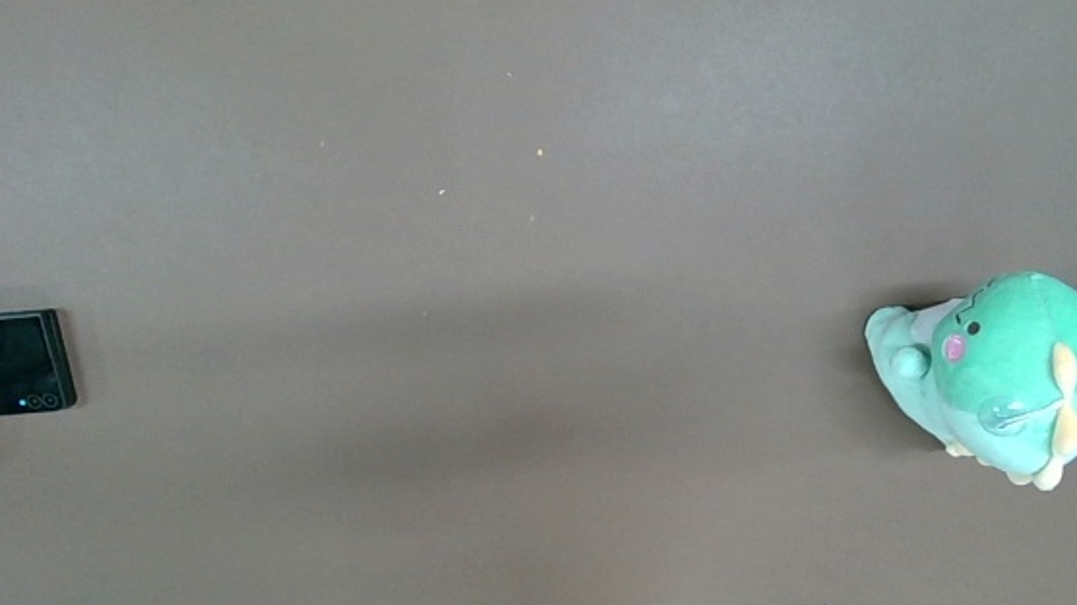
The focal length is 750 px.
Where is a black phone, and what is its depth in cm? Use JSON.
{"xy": [35, 381], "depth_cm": 61.5}
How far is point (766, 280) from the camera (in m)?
0.59
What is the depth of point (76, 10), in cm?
55.9
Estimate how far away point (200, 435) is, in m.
0.64
